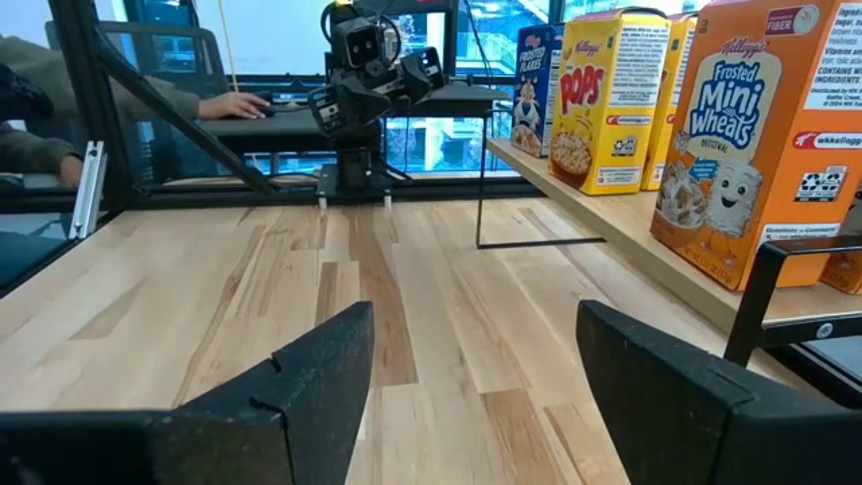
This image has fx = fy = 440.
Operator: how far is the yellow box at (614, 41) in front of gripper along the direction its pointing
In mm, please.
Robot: 215 millimeters
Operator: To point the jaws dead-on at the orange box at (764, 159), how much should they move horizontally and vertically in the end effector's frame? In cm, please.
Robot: 12.4 centimeters to the right, 2.5 centimeters up
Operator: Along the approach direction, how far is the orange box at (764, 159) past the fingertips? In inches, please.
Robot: 3.3 inches
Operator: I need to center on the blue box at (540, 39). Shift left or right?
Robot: right
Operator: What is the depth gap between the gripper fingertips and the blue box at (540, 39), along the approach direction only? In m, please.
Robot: 0.375 meters
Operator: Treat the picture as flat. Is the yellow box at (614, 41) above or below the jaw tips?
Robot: above
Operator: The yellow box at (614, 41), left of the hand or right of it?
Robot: right
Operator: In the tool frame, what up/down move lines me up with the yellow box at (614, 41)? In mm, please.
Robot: 79 millimeters up
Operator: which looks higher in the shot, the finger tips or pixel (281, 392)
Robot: the finger tips
